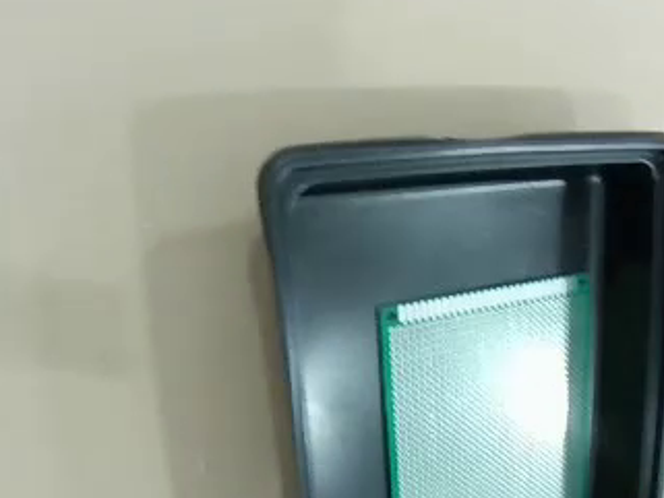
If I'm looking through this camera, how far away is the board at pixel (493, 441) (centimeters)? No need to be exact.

25 cm.

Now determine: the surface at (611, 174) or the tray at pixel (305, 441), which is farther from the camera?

The surface at (611, 174).

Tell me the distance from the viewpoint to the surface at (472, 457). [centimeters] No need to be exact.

24 cm.

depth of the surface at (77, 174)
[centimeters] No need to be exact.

19 cm.

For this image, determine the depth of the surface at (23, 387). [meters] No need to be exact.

0.19 m.

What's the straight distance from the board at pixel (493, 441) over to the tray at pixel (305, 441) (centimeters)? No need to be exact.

9 cm.

